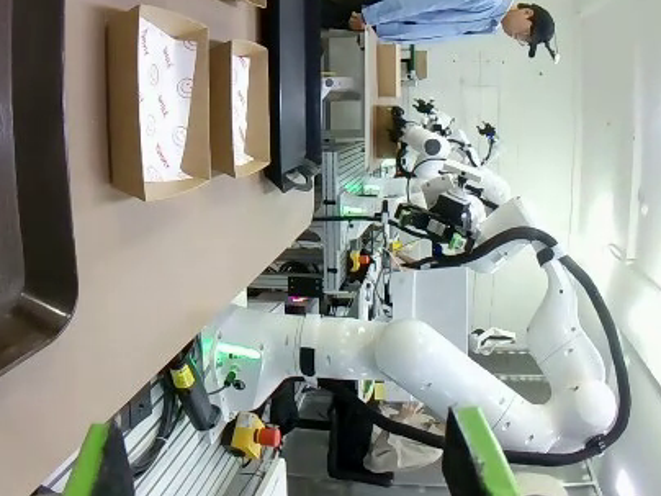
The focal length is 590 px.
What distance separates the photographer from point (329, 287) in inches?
105.35

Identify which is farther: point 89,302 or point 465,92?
point 465,92

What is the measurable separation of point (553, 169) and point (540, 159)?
0.460ft

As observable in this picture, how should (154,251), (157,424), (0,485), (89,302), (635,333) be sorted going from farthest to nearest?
1. (635,333)
2. (157,424)
3. (154,251)
4. (89,302)
5. (0,485)

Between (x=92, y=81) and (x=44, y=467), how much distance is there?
267mm

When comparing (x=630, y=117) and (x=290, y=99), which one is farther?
(x=630, y=117)

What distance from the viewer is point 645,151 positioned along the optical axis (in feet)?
12.122

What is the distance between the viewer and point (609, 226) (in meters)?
4.482

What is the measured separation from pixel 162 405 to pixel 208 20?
54.7 centimetres

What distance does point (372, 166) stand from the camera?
2.662 metres

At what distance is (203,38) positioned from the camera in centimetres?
51.7

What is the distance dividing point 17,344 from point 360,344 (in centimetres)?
77.6

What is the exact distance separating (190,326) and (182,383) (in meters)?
0.293

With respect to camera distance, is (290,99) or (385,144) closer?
(290,99)

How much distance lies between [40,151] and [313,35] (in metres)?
0.770

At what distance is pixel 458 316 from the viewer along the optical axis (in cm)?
275.8

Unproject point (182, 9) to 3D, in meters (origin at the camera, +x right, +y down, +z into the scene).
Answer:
(-0.142, -0.232, 0.532)

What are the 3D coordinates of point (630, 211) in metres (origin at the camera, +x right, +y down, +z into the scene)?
(2.142, -0.245, 3.863)

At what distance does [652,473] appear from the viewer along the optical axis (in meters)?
3.196

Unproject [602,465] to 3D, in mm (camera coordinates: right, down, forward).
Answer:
(2105, 1675, 4041)

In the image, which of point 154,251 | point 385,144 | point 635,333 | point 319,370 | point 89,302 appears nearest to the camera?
point 89,302

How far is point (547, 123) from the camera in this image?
4.663 meters

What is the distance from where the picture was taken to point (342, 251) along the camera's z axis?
2647mm
